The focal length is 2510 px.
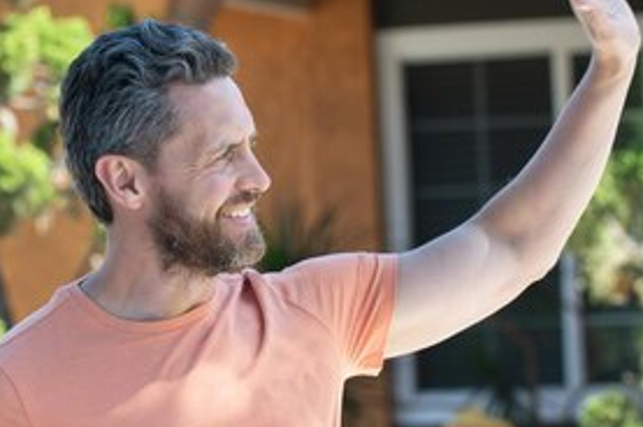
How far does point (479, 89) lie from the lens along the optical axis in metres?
11.8

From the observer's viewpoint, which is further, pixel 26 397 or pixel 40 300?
pixel 40 300

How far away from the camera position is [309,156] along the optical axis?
1172 cm

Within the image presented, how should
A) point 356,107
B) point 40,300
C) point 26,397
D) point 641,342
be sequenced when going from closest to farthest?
point 26,397, point 641,342, point 40,300, point 356,107

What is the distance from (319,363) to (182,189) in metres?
0.31

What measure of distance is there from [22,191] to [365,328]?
477cm

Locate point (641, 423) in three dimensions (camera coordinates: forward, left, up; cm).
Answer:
(805, -102, -67)

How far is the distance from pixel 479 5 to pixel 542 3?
0.29 m

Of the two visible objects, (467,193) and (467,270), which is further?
(467,193)

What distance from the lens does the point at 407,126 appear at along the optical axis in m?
11.9

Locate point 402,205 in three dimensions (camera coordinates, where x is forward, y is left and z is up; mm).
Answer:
(11798, -381, 38)

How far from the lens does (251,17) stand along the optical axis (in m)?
11.6

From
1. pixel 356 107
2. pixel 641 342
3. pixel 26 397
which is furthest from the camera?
pixel 356 107

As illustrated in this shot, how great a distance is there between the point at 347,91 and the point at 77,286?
28.0ft

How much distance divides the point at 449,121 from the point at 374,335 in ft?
28.1

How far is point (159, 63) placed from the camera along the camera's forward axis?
308 cm

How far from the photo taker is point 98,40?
10.3 feet

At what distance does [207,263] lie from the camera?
3.09 metres

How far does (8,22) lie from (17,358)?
5.27 metres

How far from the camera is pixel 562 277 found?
11406 millimetres

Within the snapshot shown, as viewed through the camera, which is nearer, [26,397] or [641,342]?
[26,397]

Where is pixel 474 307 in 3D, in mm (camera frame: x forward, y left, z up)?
(3335, -203, -125)

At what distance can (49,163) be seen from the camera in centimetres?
820
